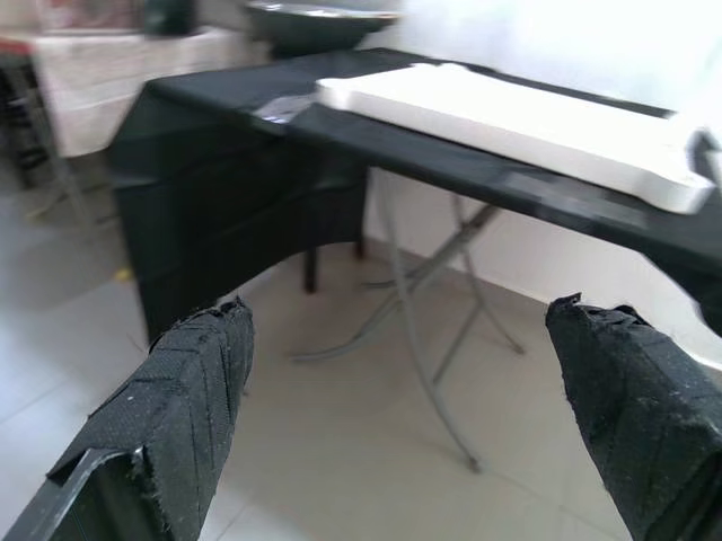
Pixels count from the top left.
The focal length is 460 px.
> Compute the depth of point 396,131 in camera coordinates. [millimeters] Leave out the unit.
666
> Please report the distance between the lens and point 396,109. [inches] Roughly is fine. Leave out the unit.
27
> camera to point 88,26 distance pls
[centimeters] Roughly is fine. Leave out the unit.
100
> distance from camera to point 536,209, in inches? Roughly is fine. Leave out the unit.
20
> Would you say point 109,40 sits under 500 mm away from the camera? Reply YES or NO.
NO
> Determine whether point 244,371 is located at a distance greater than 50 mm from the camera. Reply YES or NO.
YES
